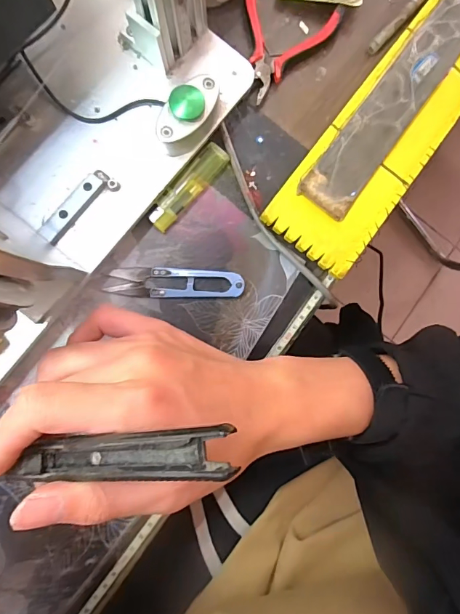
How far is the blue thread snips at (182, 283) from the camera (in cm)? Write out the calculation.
Edges: (108, 278), (246, 285)
Real size ≈ 10.5 cm
Apparent size = √((246 − 108)² + (285 − 278)²) = 138 px
Focal length ≈ 410 px
Depth = focal length × real size / apparent size = 410 × 10.5 / 138 = 31.2 cm
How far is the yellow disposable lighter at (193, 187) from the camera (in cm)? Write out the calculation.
Edges: (223, 149), (153, 227)
Real size ≈ 8.0 cm
Apparent size = √((223 − 153)² + (227 − 149)²) = 105 px
Depth = focal length × real size / apparent size = 410 × 8.0 / 105 = 31.2 cm
